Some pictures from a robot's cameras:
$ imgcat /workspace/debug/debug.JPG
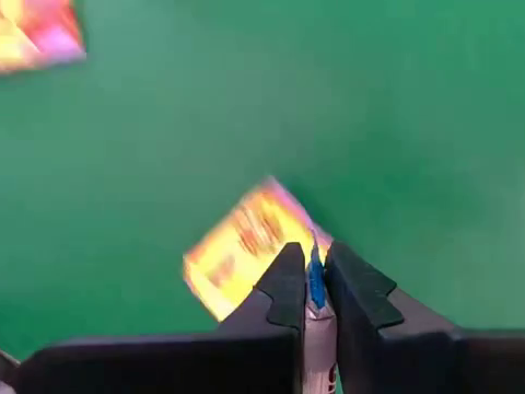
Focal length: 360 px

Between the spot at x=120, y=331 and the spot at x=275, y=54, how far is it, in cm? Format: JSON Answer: {"result_cm": 17.7}
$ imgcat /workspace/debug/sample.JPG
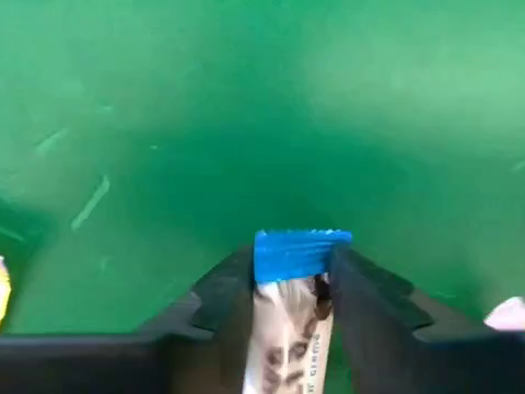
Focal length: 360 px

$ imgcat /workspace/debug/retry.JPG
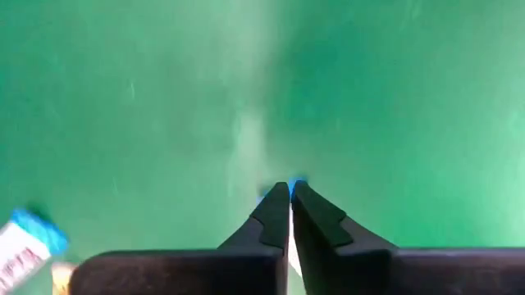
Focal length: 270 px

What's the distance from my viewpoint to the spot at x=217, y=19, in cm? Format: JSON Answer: {"result_cm": 12.9}
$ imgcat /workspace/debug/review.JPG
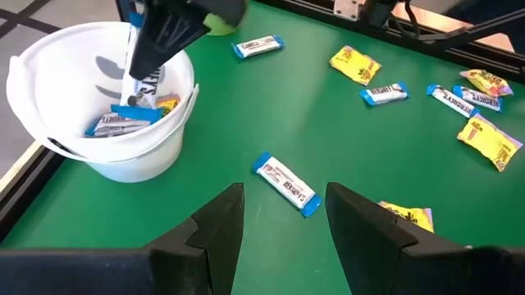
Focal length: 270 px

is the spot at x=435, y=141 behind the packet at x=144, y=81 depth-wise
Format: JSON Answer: {"result": true}
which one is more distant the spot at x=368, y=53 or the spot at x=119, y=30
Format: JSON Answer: {"result": "spot at x=368, y=53"}
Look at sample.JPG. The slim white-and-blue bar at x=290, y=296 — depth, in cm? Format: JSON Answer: {"result_cm": 9.2}
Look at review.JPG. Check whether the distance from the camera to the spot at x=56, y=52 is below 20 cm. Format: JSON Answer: {"result": false}
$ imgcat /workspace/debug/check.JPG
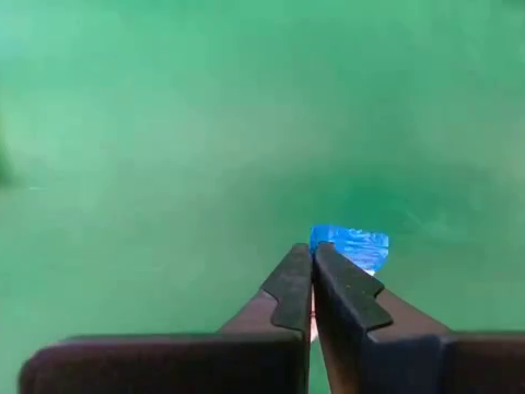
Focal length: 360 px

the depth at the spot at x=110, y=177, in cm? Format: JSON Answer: {"result_cm": 16.4}
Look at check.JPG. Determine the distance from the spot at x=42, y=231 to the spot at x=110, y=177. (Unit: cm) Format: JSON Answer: {"result_cm": 5.1}
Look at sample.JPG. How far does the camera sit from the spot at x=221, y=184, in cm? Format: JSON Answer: {"result_cm": 9.3}
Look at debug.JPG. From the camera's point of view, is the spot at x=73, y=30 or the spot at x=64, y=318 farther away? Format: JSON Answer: {"result": "spot at x=64, y=318"}
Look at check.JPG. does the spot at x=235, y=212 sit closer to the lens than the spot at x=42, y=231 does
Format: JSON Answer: {"result": true}
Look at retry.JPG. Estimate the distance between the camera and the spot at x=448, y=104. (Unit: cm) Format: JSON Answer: {"result_cm": 13.4}
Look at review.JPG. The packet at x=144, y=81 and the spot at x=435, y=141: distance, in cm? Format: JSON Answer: {"result_cm": 42.2}
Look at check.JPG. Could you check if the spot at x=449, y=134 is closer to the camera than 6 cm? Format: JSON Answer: {"result": false}
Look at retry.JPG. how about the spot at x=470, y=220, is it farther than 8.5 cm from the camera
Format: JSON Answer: {"result": true}
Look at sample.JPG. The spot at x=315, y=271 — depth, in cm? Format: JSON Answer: {"result_cm": 9.4}
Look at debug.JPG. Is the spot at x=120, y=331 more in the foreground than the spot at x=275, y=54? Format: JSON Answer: {"result": false}
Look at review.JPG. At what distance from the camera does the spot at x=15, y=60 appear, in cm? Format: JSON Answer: {"result_cm": 22.6}
